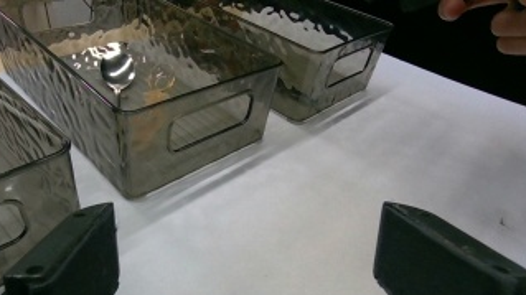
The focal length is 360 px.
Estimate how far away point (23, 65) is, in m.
0.320
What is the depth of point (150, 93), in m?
0.379
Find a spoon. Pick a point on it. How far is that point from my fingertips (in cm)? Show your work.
Where the fingertips would meet: at (249, 222), depth ≈ 11.4 cm
Spoon: at (117, 73), depth ≈ 37.2 cm
Ahead = object depth - fingertip depth = 37.2 - 11.4 = 25.8 cm
Right of the fingertips ≈ -11.5 cm
Down from the fingertips ≈ -13.8 cm
Straight-line distance = √(ahead² + right² + down²) = √(25.8² + (-11.5)² + (-13.8)²) = 31.4 cm
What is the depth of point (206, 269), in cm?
23.2
